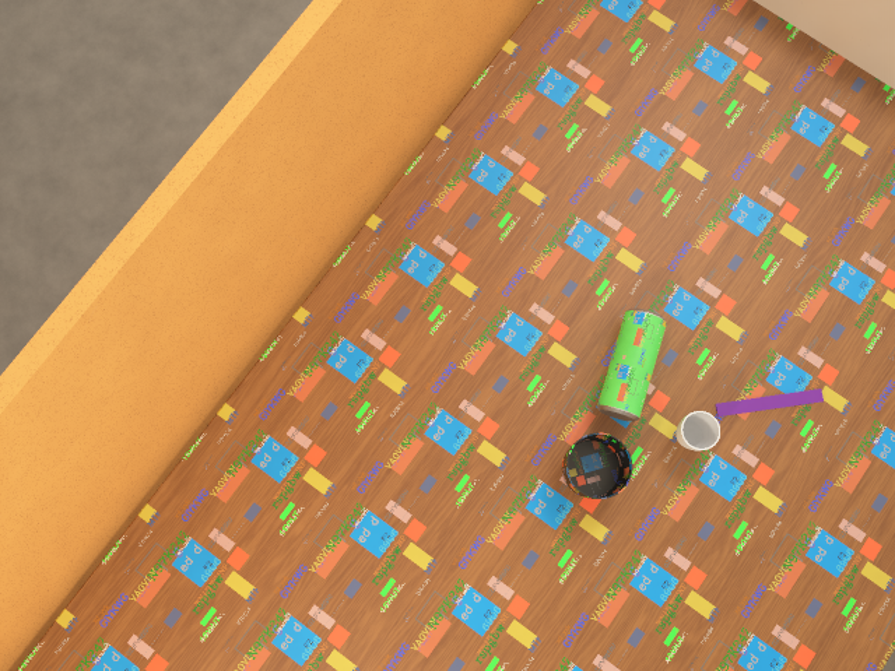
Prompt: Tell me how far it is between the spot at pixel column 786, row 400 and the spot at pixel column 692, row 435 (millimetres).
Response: approximately 128 mm

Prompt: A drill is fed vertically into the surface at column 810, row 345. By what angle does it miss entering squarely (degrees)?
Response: approximately 0°

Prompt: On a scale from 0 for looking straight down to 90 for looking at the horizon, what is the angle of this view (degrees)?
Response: approximately 11°

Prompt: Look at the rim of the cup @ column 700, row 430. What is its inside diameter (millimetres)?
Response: approximately 43 mm

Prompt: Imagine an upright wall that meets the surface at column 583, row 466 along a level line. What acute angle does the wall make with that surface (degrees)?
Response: approximately 90°

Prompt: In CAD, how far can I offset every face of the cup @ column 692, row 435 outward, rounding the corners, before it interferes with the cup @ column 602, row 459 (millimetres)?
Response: approximately 70 mm

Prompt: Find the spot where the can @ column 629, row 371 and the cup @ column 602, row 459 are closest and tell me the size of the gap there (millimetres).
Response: approximately 31 mm

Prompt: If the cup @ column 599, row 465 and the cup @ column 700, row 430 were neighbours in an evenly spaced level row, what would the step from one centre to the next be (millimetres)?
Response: approximately 131 mm

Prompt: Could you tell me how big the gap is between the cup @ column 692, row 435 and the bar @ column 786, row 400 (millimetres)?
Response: approximately 26 mm

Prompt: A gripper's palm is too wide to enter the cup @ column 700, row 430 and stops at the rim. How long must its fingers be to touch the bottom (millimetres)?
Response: approximately 53 mm

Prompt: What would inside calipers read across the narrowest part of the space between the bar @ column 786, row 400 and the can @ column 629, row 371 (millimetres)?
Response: approximately 93 mm

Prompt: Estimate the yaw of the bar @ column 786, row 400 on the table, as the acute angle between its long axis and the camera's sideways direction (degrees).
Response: approximately 8°

